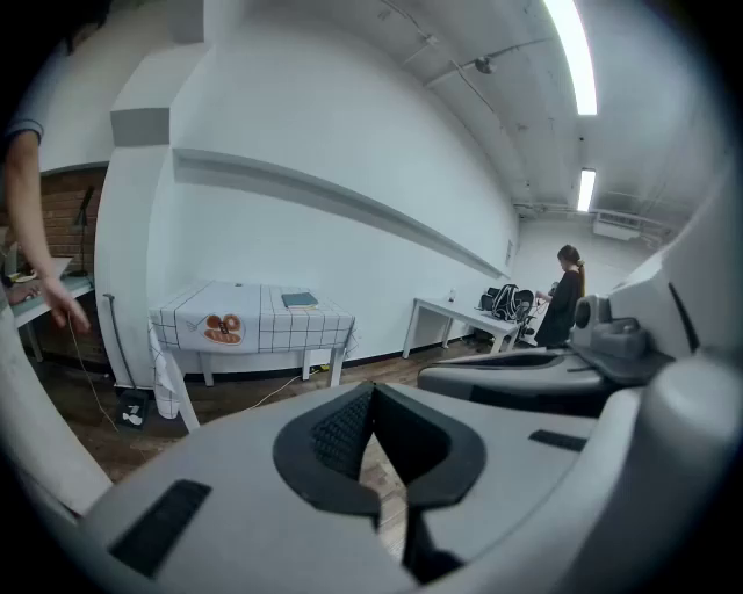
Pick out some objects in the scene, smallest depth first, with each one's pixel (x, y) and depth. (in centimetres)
checkered tablecloth: [218, 296], 62.9 cm
teal notebook: [300, 299], 81.4 cm
white table: [483, 320], 143.3 cm

